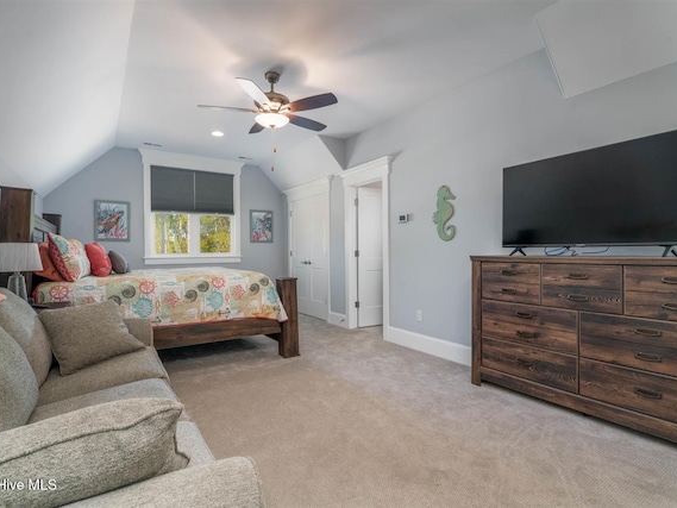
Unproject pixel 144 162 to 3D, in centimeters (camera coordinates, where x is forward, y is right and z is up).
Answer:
(525, -290, 137)

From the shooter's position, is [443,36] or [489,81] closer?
[443,36]

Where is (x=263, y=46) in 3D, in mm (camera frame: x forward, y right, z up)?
(2604, -553, 1519)

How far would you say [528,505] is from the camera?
1.53 m

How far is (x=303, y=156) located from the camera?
17.3 feet

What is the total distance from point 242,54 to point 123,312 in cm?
234

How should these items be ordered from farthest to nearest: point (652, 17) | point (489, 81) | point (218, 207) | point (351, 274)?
point (218, 207) > point (351, 274) > point (489, 81) > point (652, 17)

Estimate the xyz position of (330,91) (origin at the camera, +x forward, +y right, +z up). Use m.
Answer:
(3.40, -0.08, 1.55)

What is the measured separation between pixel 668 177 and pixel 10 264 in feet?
12.9

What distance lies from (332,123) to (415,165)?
116cm

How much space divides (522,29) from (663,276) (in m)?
1.82

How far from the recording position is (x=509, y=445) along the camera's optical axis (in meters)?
1.98

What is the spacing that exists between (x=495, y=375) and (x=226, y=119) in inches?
147

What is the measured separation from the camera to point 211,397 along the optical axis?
8.50 ft

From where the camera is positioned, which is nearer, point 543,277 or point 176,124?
point 543,277

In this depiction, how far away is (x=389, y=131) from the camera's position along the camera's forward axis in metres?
4.21

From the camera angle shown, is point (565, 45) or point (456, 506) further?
point (565, 45)

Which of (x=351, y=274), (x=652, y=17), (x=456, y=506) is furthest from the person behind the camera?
(x=351, y=274)

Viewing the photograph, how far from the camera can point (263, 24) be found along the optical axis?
234 cm

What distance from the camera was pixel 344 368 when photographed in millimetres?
3269

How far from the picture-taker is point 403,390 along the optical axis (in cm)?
274

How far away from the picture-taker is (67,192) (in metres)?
4.79

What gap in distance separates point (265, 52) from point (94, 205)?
3764mm
